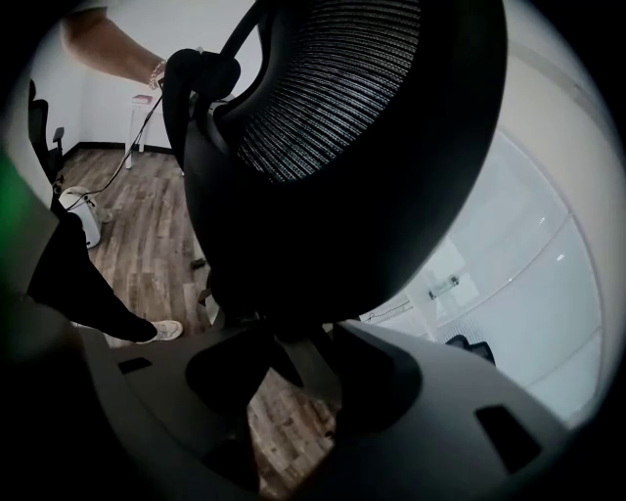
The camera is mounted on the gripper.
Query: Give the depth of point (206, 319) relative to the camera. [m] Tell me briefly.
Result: About 0.819 m from the camera.
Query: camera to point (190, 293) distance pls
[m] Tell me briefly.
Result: Looks like 0.845 m.
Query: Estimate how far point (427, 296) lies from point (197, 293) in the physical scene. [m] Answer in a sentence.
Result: It comes to 1.747 m.
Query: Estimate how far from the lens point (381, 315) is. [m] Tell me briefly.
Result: Depth: 1.001 m.
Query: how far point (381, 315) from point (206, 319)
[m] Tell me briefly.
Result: 1.247 m
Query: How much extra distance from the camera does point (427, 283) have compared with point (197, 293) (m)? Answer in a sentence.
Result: Point (427, 283) sits 0.151 m further back.
